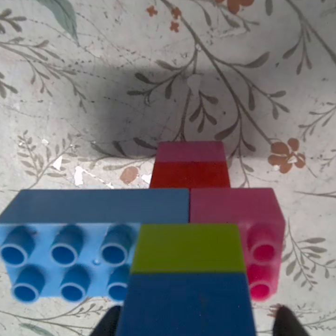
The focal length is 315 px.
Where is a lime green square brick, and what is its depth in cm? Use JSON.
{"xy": [188, 249], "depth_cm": 9.1}
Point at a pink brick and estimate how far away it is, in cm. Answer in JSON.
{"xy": [261, 233], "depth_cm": 10.2}
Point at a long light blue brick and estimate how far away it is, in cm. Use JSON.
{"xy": [68, 243], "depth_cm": 10.0}
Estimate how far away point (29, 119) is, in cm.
14.8
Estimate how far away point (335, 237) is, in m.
0.180
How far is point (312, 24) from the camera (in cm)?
13.3
